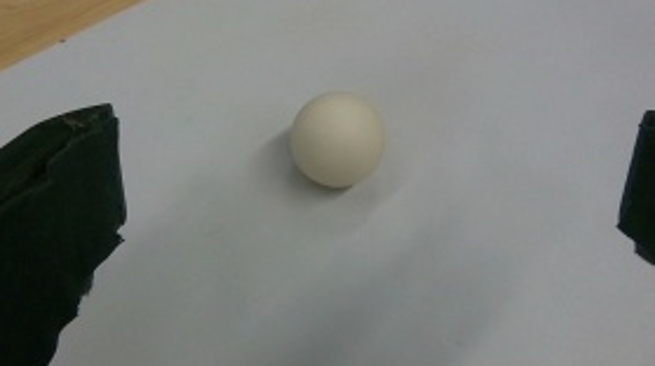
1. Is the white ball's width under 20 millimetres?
No
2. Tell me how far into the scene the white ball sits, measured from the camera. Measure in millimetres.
201 millimetres
